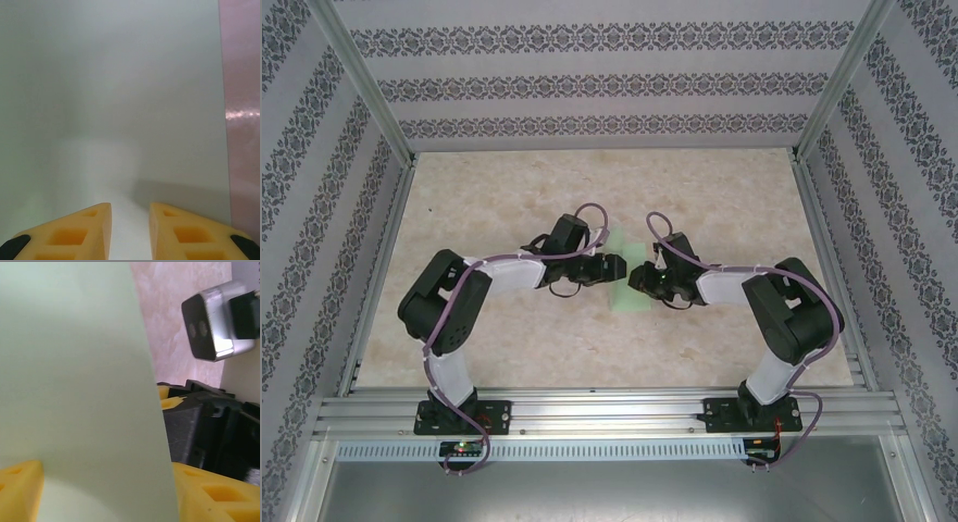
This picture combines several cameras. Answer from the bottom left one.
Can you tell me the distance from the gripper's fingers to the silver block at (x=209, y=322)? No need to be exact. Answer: Roughly 9 cm
